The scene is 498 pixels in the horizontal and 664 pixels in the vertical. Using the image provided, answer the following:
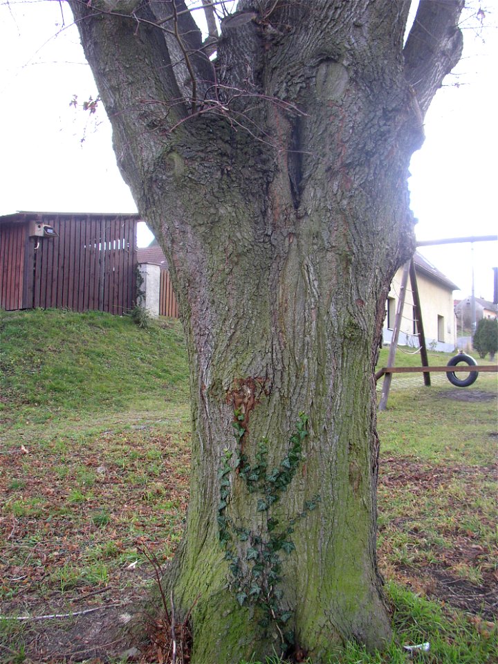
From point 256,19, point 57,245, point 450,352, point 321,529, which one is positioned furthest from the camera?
point 450,352

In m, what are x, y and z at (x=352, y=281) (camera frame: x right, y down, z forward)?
(0.54, -0.26, 2.53)

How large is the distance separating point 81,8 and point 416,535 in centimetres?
421

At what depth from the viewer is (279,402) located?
2410 millimetres

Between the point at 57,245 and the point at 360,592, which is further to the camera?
the point at 57,245

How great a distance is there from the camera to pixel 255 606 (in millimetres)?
2299

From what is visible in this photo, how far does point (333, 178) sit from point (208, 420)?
144 cm

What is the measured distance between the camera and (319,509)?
2.36 m

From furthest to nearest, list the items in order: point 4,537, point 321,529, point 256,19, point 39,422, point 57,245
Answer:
1. point 57,245
2. point 39,422
3. point 4,537
4. point 256,19
5. point 321,529

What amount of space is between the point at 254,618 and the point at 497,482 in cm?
351

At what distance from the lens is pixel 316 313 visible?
2484 millimetres

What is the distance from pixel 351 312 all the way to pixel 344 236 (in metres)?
0.40

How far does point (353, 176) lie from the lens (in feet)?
8.45

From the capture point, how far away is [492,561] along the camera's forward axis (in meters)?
3.30

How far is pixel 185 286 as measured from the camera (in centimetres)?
260

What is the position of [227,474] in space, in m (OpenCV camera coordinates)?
(-0.11, 0.71, 2.42)

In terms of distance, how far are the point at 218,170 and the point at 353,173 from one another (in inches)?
28.3

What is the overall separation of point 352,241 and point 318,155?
1.70 ft

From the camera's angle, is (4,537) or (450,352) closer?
(4,537)

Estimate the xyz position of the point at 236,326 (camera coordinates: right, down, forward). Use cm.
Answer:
(-6, -3, 249)

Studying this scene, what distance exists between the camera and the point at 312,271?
2516mm

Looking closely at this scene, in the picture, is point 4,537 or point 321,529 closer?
point 321,529

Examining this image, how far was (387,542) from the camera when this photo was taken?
142 inches
